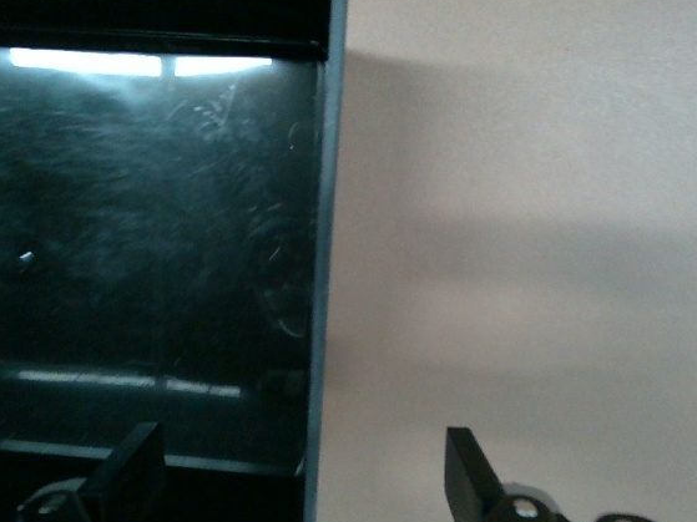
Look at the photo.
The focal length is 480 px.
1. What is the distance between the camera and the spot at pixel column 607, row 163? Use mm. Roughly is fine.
223 mm.
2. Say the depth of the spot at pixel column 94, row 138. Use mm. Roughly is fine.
228 mm.
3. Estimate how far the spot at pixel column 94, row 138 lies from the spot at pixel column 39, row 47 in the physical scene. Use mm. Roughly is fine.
46 mm.
